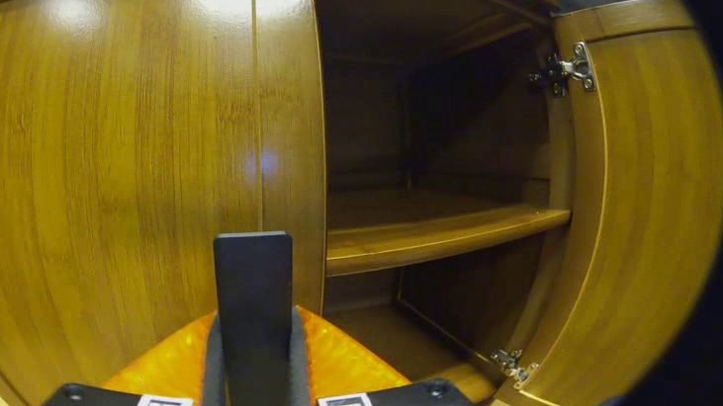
### How far into the scene is the spot at pixel <252, 50>, counting from the camera? (Unit: cm) Reply in plain English.
The camera is 12.8 cm from the spot at pixel <252, 50>.

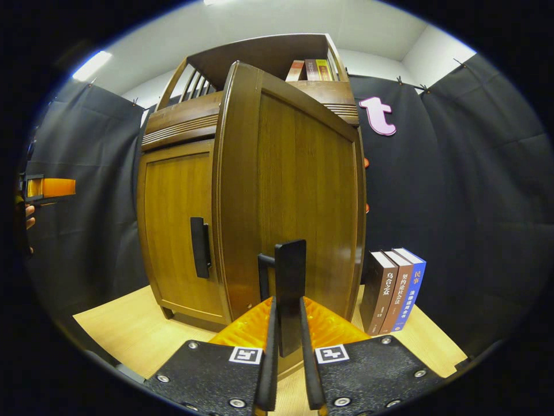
### How far into the scene is the spot at pixel <256, 293>, counting from the camera? (Unit: cm) Reply in plain English.
The camera is 15.3 cm from the spot at pixel <256, 293>.

